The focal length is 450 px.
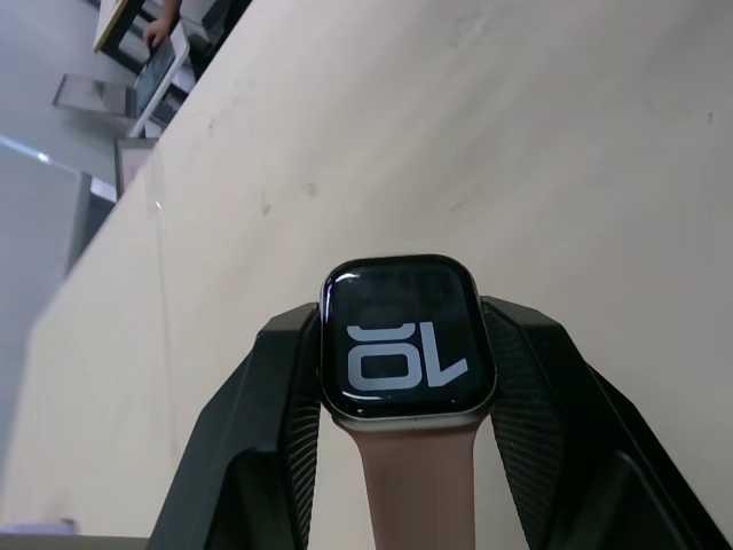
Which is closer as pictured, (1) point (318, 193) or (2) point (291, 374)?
(2) point (291, 374)

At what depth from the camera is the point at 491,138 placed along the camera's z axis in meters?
0.214

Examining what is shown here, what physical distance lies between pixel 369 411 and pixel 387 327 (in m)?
0.017

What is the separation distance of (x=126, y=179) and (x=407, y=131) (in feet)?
2.585

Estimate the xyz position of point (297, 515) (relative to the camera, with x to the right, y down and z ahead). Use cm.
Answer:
(-1.0, 3.5, 6.6)

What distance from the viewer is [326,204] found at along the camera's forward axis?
290 millimetres

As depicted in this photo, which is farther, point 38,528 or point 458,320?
point 38,528

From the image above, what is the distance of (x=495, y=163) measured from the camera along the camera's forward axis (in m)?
0.207

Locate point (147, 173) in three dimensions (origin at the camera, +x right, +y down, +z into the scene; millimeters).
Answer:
(-315, -146, 643)

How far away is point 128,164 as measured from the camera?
891mm

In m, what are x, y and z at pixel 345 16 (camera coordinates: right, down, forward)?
(-0.018, -0.217, 0.375)

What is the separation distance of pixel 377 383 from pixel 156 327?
1.285 ft

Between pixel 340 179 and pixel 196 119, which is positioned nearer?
pixel 340 179

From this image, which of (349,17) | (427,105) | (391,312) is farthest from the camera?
(349,17)

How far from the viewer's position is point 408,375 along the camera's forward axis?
8.1 centimetres

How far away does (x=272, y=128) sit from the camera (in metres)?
0.396

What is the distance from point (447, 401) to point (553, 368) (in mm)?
19

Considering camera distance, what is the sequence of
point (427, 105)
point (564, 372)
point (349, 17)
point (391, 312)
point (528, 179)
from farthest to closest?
point (349, 17) > point (427, 105) > point (528, 179) > point (391, 312) > point (564, 372)

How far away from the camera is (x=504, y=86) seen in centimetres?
22.1

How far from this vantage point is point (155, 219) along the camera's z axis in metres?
0.540

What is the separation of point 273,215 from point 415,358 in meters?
0.272

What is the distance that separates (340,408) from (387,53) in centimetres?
28.6

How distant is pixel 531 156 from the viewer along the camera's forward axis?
0.195 metres
